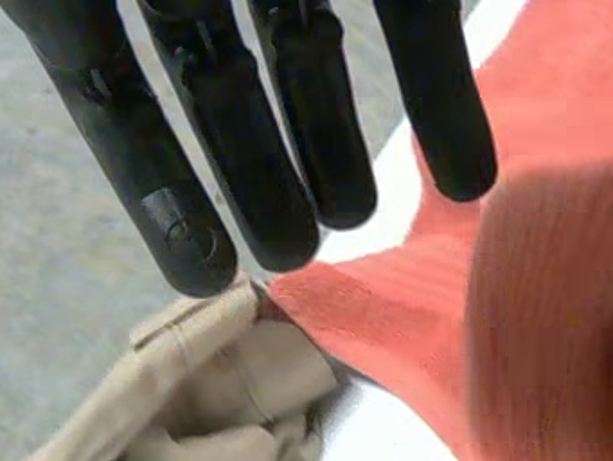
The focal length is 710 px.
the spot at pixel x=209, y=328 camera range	300 mm
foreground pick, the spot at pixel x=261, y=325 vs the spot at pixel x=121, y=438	The spot at pixel x=121, y=438
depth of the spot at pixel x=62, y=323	630 mm
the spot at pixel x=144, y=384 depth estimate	283 mm
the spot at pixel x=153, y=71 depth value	626 mm
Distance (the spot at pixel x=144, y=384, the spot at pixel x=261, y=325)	78 mm
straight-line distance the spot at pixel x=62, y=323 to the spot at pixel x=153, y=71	228 mm
